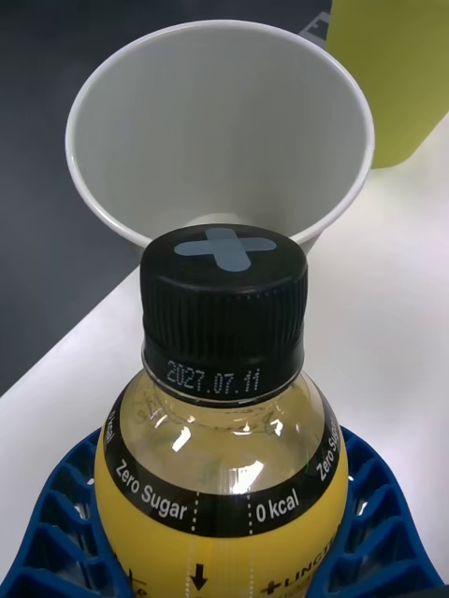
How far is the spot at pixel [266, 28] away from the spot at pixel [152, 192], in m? 0.179 meters
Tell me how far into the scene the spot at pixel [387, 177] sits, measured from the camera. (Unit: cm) 51.1 centimeters
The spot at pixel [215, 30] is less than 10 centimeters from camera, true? No
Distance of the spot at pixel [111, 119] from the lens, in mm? 290 millimeters
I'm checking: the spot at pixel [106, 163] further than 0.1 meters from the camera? Yes
